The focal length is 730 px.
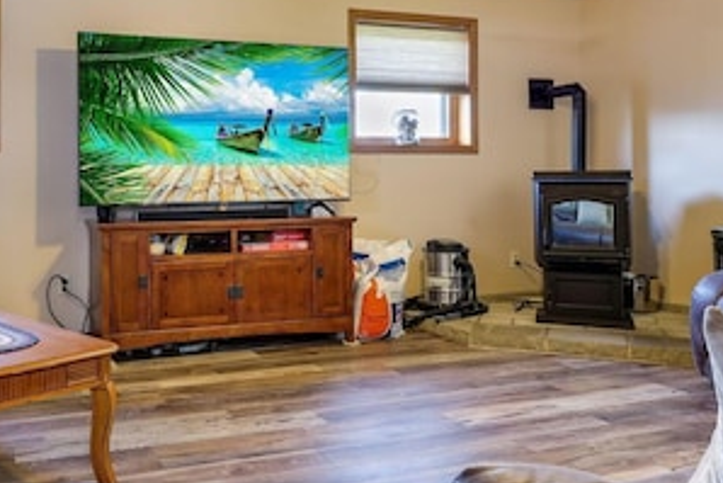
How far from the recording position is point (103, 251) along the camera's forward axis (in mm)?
3927

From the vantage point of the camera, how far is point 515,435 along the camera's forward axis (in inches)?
126

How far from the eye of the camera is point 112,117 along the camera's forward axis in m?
3.96

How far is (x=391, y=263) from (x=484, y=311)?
2.57ft

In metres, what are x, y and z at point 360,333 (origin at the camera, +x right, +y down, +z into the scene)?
(-0.04, 0.56, 4.73)

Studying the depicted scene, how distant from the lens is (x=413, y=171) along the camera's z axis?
542 cm

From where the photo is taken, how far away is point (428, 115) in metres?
5.63

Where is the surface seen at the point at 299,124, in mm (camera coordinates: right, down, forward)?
(-406, -743, 4588)

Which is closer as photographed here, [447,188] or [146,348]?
[146,348]

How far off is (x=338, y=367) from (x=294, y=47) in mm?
1949

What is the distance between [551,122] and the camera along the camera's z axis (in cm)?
602

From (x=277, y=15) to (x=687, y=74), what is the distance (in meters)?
2.78

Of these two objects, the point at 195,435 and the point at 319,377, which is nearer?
the point at 195,435

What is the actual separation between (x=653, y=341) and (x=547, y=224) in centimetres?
91

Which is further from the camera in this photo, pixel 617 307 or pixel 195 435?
pixel 617 307

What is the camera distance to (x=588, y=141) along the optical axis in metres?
6.04

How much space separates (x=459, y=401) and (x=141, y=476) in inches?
63.2

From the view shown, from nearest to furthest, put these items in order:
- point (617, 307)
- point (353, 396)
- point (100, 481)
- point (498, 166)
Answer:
point (100, 481)
point (353, 396)
point (617, 307)
point (498, 166)

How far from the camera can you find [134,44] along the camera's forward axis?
13.1ft

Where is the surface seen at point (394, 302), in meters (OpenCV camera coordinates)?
(0.17, 0.37, 4.85)

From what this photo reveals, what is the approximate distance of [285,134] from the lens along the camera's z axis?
454 cm

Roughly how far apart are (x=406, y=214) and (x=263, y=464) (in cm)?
293

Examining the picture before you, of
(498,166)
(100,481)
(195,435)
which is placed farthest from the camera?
(498,166)
